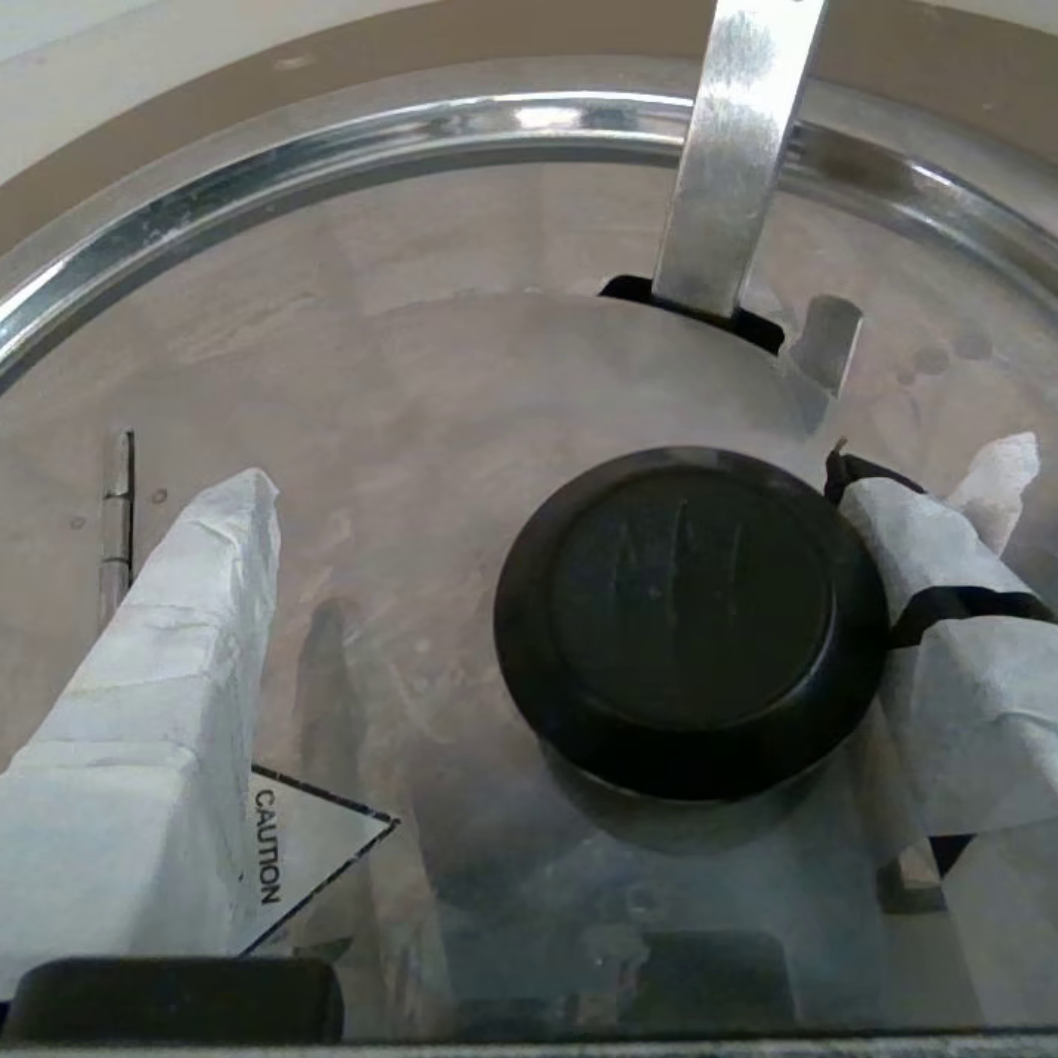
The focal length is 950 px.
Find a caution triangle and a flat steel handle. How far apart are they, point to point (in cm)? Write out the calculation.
Caution triangle: at (312, 848), depth ≈ 12.3 cm
Flat steel handle: at (733, 164), depth ≈ 14.0 cm
Gap across the image ≈ 11.2 cm
Depth gap = 14.0 - 12.3 = 1.7 cm
Total distance = sqrt(gap across the image^2 + depth gap^2) = sqrt(11.2^2 + 1.7^2) = 11.3 cm
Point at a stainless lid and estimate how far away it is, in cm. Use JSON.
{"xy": [445, 442], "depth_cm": 14.5}
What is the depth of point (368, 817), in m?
0.122
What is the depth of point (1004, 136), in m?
0.164
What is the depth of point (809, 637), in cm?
10.2
